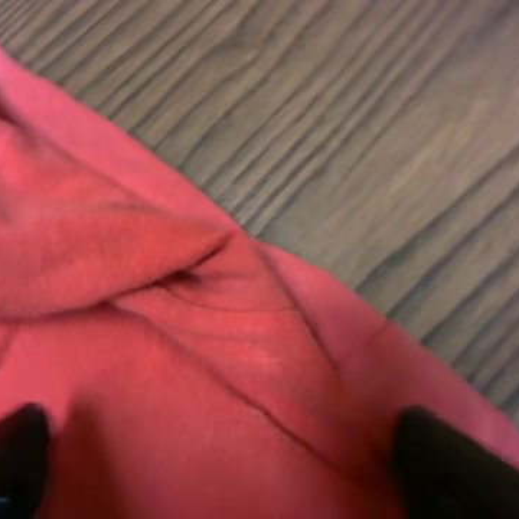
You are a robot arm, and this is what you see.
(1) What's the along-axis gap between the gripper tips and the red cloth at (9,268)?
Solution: 1.0 inches
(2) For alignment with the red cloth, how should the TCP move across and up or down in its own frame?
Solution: Left by 1.9 inches and up by 0.9 inches
